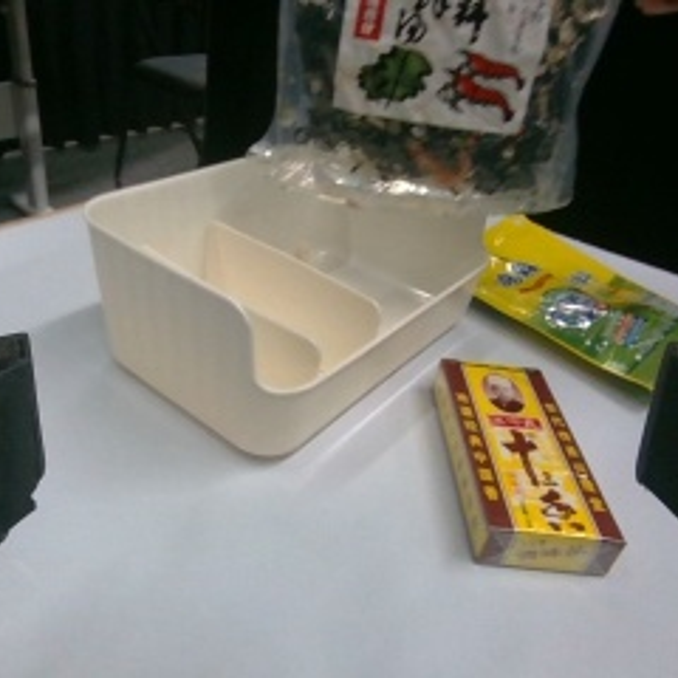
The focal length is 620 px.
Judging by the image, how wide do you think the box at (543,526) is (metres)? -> 0.063 m
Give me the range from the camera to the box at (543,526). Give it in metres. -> 0.253 m
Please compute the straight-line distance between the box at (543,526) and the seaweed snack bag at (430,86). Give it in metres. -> 0.214 m
